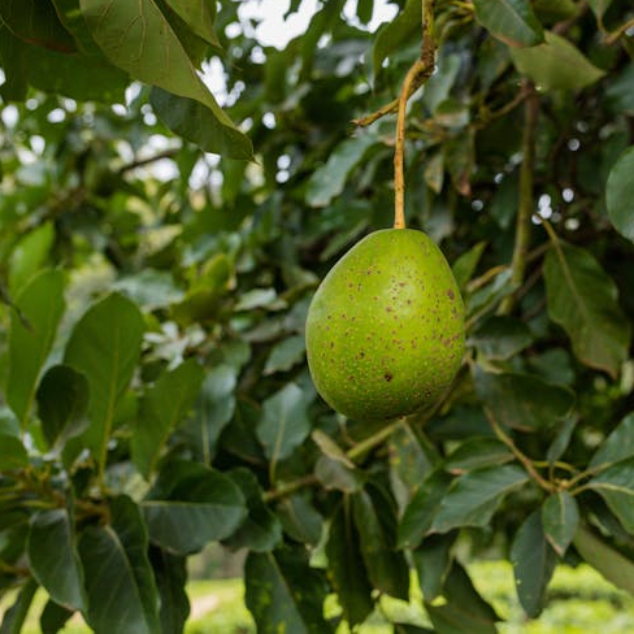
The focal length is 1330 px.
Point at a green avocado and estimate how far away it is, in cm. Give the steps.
Position in the image: (386, 328)
Opposite edges: (363, 417), (411, 230)
Apparent size = √((411 - 363)² + (417 - 230)²) = 193 px
Real size ≈ 11.5 cm
Depth = focal length × real size / apparent size = 1330 × 11.5 / 193 = 79.2 cm
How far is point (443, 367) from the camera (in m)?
0.795
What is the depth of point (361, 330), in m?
0.783
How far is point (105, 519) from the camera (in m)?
1.097
